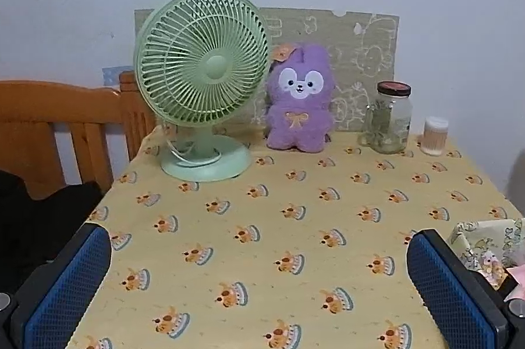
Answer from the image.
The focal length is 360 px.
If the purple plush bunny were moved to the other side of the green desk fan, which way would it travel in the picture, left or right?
left
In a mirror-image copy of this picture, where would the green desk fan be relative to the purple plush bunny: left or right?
right
